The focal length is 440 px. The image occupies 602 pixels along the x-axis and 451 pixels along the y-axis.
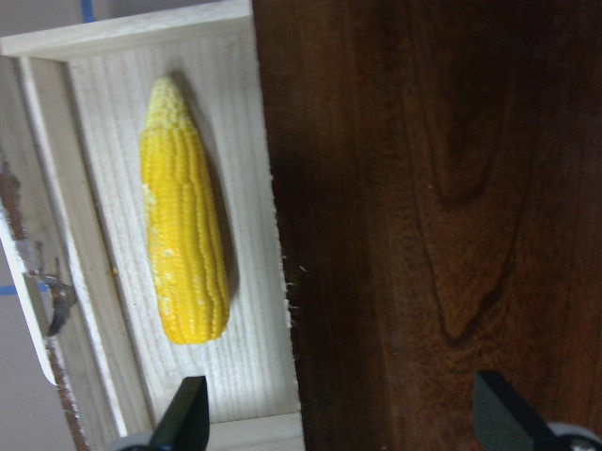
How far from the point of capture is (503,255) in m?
0.23

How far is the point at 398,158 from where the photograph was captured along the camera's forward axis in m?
0.21

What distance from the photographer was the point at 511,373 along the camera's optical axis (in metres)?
0.24

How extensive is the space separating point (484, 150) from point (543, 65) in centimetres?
4.7

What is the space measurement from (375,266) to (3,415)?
15.45 inches

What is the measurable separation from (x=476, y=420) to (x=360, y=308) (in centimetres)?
9.4

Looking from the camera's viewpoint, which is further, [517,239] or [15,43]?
[15,43]

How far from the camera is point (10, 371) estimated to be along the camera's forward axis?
392 mm

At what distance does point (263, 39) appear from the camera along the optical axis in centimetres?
19.7

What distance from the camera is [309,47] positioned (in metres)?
0.20

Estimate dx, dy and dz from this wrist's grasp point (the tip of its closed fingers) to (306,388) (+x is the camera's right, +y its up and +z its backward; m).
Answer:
(-0.011, -0.032, -0.081)

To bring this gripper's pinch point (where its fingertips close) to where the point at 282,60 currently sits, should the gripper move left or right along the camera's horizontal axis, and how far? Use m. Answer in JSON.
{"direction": "left", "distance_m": 0.022}

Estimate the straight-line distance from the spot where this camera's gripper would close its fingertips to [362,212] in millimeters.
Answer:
90

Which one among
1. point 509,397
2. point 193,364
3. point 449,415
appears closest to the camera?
point 509,397

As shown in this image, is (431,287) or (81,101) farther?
(81,101)

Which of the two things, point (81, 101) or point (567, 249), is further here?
point (81, 101)

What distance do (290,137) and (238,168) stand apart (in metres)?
0.11

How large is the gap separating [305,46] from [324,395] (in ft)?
0.60

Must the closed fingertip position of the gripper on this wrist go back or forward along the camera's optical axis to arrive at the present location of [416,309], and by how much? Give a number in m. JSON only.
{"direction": "forward", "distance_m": 0.074}

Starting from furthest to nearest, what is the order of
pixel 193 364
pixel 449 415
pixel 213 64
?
pixel 193 364, pixel 213 64, pixel 449 415

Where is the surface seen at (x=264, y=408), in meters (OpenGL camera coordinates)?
(-0.032, -0.151, -0.365)

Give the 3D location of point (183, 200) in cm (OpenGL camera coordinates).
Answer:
(-7.3, 1.6, -26.5)

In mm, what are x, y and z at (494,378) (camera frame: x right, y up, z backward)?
(60, -47, -136)

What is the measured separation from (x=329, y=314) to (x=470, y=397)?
0.10 m

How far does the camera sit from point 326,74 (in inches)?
7.97

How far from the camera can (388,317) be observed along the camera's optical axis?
234 millimetres

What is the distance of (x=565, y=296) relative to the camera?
233 mm
